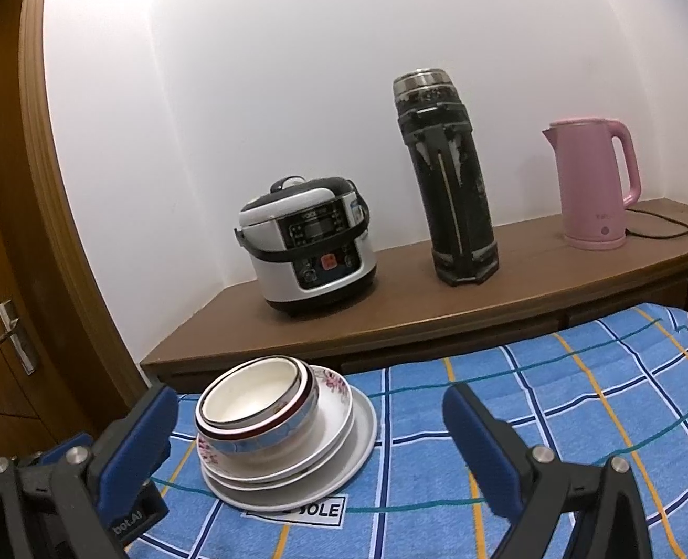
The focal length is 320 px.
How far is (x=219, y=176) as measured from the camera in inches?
30.47

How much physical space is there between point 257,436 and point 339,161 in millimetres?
654

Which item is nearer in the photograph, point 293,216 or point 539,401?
point 539,401

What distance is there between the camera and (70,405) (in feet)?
1.501

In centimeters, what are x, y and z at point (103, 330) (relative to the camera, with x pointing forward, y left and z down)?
(42.9, 40.5, 8.3)

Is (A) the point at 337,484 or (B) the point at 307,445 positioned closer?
(A) the point at 337,484

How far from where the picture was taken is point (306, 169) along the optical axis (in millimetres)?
751

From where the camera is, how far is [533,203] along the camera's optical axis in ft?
2.323

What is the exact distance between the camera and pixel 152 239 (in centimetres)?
60.6

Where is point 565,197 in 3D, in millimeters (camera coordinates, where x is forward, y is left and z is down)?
(482, -418, -155)

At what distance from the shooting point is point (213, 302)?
0.761 metres

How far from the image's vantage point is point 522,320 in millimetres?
394

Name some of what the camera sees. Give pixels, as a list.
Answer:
- bowls (257, 409)

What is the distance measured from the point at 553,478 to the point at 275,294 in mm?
485

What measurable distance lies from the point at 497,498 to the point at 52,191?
631 millimetres

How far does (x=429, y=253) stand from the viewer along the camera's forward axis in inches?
26.25

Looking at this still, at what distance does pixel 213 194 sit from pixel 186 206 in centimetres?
8.3

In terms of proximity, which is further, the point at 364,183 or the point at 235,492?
the point at 364,183
